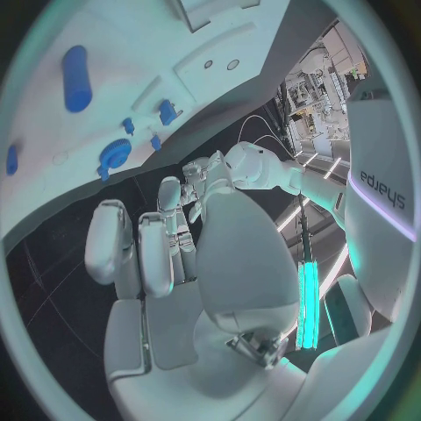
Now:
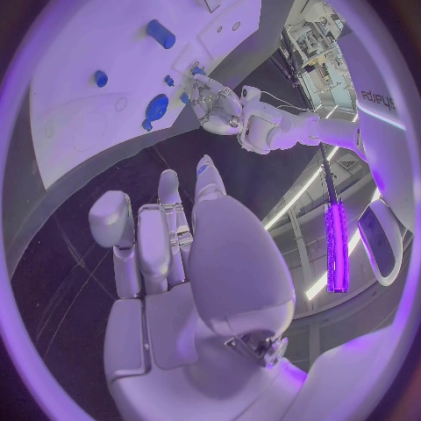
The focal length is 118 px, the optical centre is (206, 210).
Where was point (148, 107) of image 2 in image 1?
[102, 153]
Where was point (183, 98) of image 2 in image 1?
[153, 143]
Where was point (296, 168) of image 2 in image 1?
[272, 214]
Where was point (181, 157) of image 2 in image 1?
[156, 187]
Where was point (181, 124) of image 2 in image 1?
[155, 162]
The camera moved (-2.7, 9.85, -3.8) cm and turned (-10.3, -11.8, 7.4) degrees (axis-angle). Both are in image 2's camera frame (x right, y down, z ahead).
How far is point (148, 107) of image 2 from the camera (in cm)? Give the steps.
In image 1: (102, 153)
Lens distortion: too large to triangulate
Depth by eye ≈ 19.9 cm
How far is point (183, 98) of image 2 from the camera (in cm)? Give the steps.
In image 1: (153, 143)
Lens distortion: too large to triangulate
Depth by eye ≈ 27.1 cm
